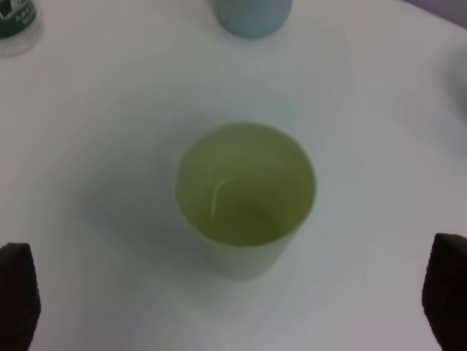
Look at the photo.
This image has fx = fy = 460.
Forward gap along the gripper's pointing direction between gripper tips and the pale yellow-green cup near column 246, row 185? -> 181 millimeters from the fingertips.
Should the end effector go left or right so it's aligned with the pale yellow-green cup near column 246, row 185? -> right
